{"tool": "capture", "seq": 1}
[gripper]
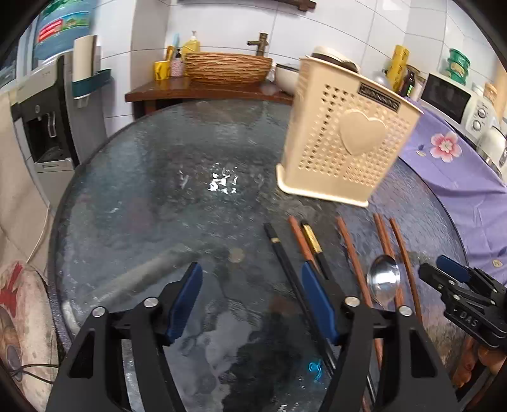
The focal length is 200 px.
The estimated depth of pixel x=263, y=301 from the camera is 14.0 centimeters.
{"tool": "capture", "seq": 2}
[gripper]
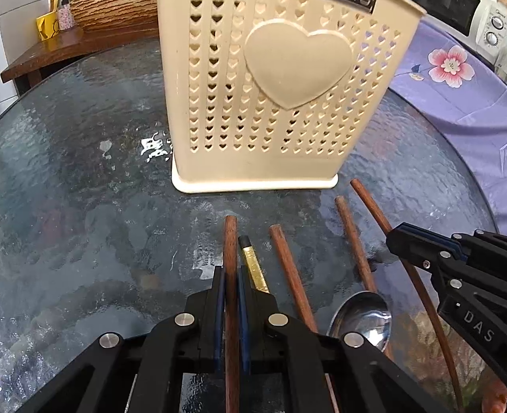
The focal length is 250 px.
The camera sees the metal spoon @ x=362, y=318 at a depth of 11.3 centimeters.
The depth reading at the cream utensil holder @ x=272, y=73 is 10.7 centimeters.
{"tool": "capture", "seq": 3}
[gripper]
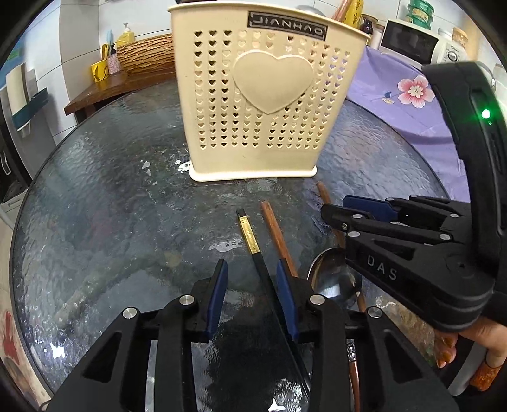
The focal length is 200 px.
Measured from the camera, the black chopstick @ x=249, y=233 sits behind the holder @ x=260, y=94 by 2.8 centimeters.
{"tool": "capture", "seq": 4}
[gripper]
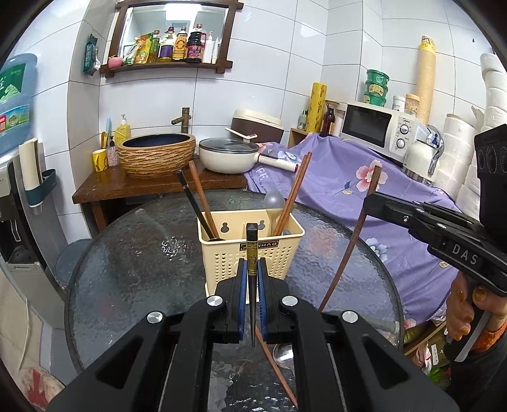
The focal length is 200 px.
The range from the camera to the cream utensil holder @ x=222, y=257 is 24.4 centimeters.
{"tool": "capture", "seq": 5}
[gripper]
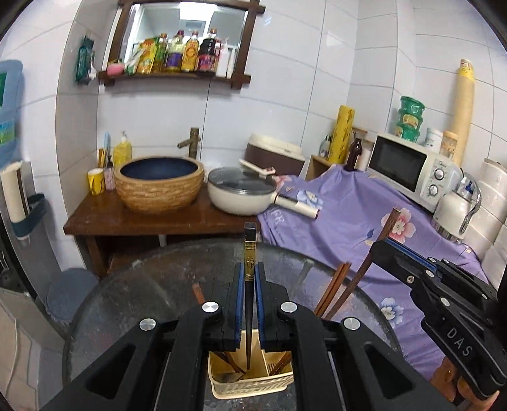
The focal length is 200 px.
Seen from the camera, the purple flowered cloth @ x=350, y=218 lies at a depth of 85.1 centimeters.
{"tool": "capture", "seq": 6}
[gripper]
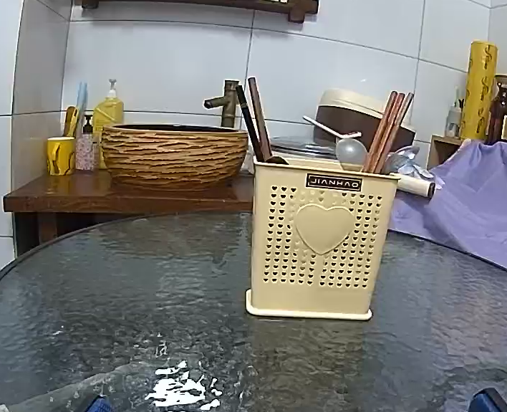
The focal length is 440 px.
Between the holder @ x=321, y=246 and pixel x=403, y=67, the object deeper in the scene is pixel x=403, y=67.
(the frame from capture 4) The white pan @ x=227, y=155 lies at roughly 77.7 centimeters from the camera.
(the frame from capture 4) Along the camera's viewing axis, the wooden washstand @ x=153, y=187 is 69.0 centimeters out.
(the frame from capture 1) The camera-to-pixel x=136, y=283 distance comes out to 12.9 centimeters.
